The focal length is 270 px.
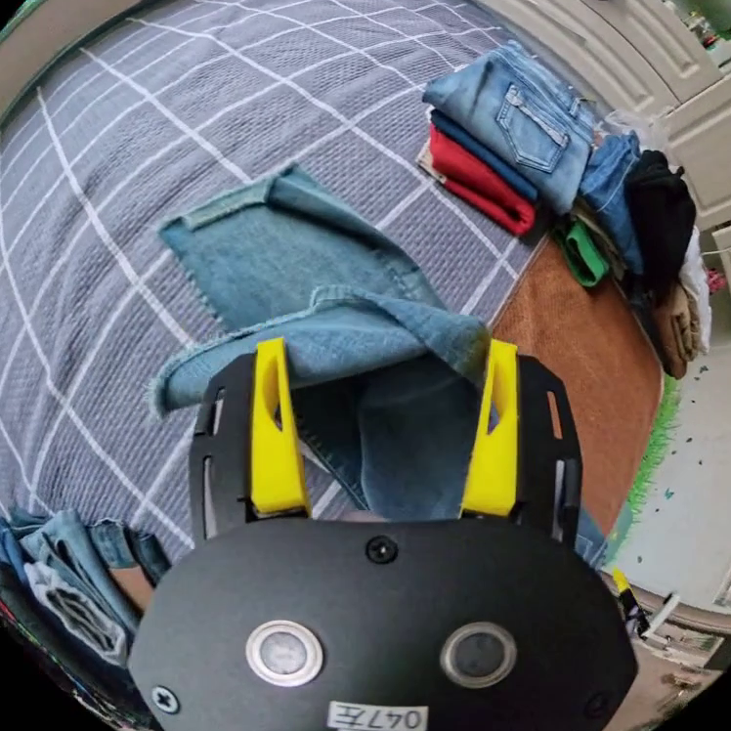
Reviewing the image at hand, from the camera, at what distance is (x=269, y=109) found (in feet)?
1.074

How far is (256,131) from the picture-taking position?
12.86 inches

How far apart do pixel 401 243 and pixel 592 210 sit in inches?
15.55

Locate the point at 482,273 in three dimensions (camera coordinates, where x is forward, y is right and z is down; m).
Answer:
(0.399, 0.188, -0.147)

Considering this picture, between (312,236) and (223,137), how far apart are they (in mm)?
253

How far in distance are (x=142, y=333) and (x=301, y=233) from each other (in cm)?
24.6

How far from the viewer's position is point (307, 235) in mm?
334

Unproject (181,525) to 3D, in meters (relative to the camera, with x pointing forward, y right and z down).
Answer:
(0.284, -0.243, 0.213)

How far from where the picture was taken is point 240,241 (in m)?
0.314

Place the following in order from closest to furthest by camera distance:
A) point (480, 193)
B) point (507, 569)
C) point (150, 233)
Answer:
point (507, 569) → point (150, 233) → point (480, 193)

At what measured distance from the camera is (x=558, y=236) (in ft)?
1.379

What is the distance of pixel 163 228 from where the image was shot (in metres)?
0.290

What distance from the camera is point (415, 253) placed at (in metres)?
0.373

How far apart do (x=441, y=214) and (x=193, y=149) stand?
1.378ft

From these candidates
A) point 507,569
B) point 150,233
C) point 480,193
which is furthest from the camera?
point 480,193

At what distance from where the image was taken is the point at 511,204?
37.5 cm

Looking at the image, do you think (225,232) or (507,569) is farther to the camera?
(225,232)

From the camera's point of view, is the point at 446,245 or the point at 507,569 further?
the point at 446,245

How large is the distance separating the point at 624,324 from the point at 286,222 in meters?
0.772

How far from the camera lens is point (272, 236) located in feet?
1.062

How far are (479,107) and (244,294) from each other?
1.491 feet

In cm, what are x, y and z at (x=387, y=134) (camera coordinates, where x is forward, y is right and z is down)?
(36.8, 3.1, -39.8)

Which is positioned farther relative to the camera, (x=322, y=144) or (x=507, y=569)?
(x=322, y=144)
